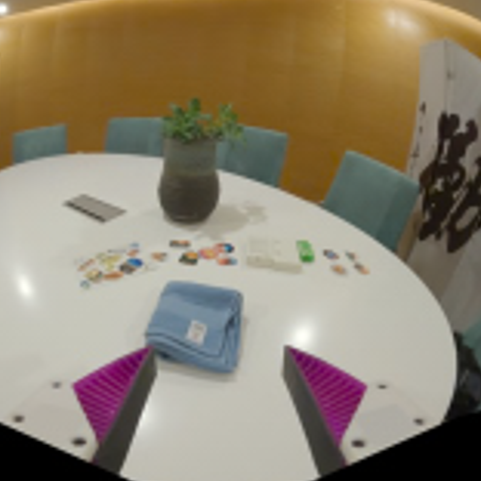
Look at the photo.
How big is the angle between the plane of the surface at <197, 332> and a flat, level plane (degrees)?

9 degrees

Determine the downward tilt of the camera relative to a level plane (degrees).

30 degrees

